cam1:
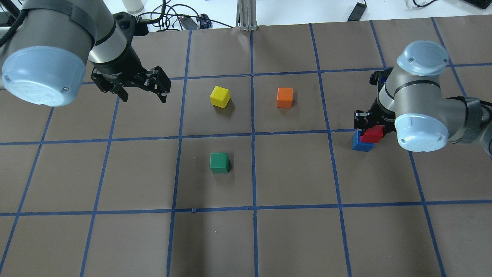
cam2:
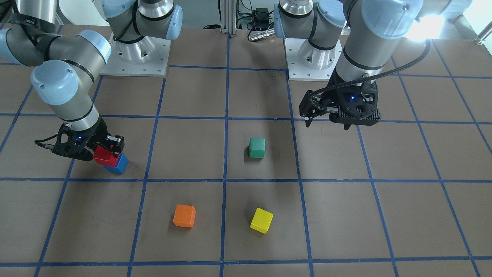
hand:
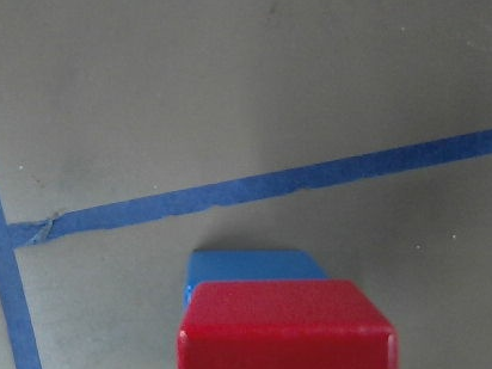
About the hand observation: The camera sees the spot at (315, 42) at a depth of 22 cm.
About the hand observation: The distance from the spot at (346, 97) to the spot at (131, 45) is 9 cm.
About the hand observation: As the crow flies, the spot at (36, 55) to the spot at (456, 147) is 17 cm.
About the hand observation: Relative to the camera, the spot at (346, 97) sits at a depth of 22 cm.
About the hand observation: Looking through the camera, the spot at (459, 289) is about 23 cm away.
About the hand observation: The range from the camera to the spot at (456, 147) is 22 cm.
